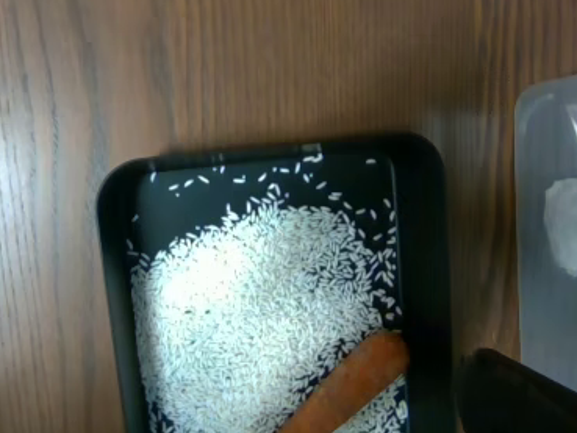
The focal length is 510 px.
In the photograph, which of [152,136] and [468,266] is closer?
[152,136]

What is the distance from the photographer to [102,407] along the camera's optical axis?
30.1 cm

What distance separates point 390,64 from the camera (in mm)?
316

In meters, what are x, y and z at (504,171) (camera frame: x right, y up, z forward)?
(0.135, 0.029, 0.345)

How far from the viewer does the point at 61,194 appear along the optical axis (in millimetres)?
278

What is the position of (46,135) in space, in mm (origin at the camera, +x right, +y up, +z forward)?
(-138, 46, 270)

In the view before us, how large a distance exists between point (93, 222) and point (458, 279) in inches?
9.20

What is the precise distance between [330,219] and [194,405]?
0.142m

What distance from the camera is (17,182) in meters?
0.270

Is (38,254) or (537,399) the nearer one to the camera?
(537,399)

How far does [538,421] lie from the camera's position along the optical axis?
7.9 cm

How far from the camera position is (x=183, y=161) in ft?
0.942

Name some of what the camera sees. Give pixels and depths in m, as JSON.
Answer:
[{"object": "black tray", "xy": [113, 308], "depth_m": 0.288}, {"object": "carrot", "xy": [335, 399], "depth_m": 0.313}]

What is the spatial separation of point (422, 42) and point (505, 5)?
0.191 ft

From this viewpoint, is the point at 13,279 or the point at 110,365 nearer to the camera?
the point at 13,279

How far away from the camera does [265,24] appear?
0.293 meters

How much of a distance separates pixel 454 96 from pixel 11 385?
32.3cm

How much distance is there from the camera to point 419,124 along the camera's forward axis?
0.326 meters
